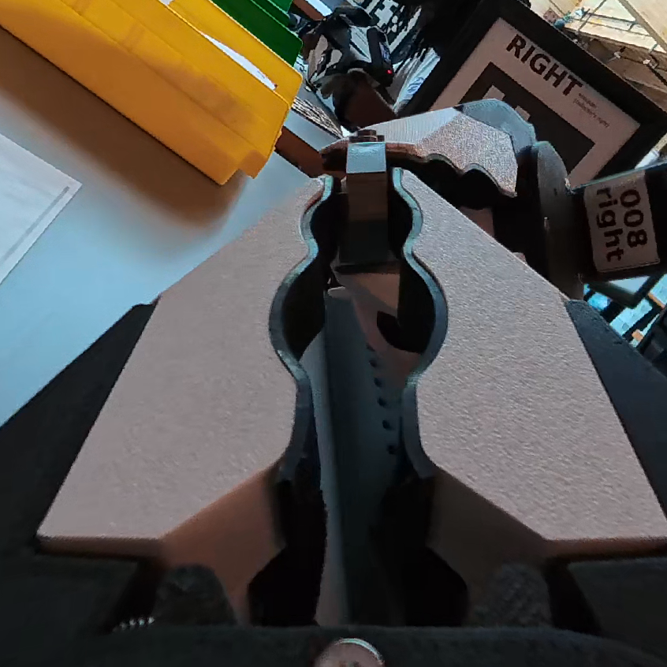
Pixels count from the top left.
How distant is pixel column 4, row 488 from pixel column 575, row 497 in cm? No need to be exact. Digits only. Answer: 6
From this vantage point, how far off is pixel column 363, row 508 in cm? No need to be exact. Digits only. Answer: 33
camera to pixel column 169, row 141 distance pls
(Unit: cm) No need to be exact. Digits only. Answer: 55
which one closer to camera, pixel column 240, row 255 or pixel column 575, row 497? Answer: pixel column 575, row 497
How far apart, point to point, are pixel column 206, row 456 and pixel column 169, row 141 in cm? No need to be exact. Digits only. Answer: 53
